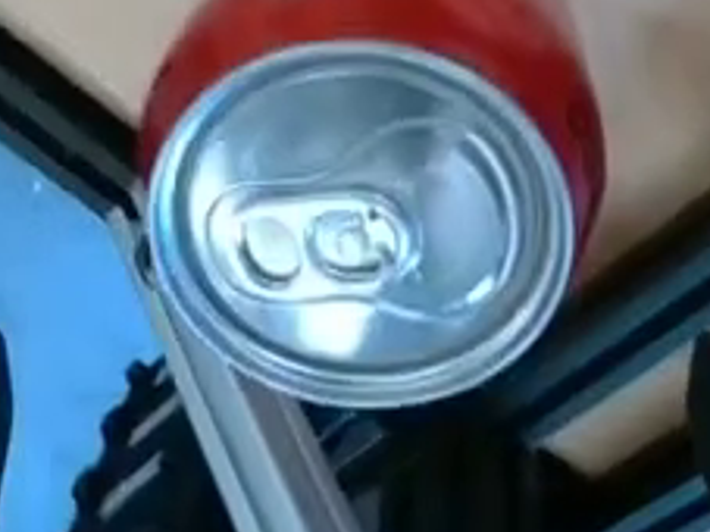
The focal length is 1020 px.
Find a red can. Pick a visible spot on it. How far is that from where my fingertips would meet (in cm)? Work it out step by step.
Where the fingertips would meet: at (374, 381), depth ≈ 10.9 cm
Red can: at (370, 142), depth ≈ 13.1 cm
Forward = object depth − fingertip depth = 13.1 − 10.9 = 2.2 cm
Right of the fingertips ≈ 0.2 cm
Down from the fingertips ≈ -2.7 cm
Straight-line distance = √(forward² + right² + down²) = √(2.2² + 0.2² + (-2.7)²) = 3.5 cm
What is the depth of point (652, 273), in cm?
25.9
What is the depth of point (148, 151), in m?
0.139
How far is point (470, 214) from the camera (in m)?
0.133
